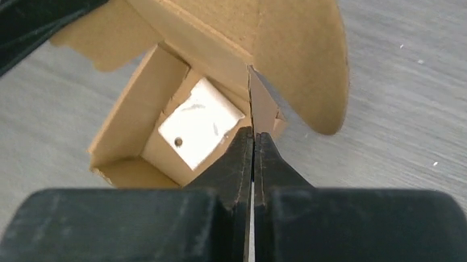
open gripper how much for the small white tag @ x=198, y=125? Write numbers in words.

six centimetres

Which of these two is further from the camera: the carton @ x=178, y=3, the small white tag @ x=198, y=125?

the small white tag

